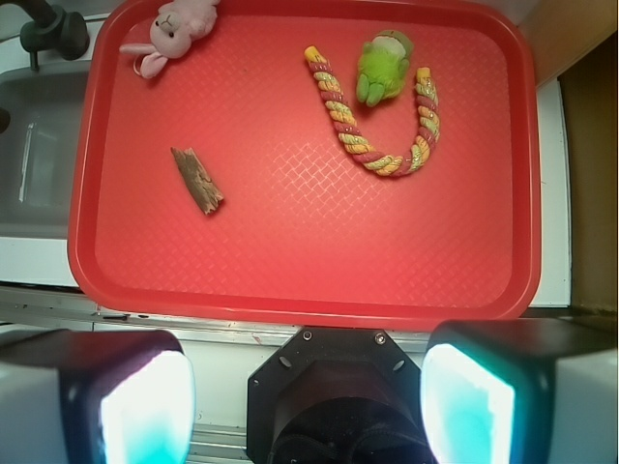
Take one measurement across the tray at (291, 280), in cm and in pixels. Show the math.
Physical size ≈ 41.5 cm
Edges: (76, 165), (538, 165)
Size in the image = 538 - 76 = 462 px
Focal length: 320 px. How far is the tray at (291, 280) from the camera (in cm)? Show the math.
Distance = focal length * physical size / size in the image = 320 * 41.5 / 462 = 28.7 cm
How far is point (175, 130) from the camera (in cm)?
29.3
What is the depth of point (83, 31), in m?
0.295
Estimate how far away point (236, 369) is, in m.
0.278
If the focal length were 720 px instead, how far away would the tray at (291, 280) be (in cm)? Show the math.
Distance = focal length * physical size / size in the image = 720 * 41.5 / 462 = 64.7 cm
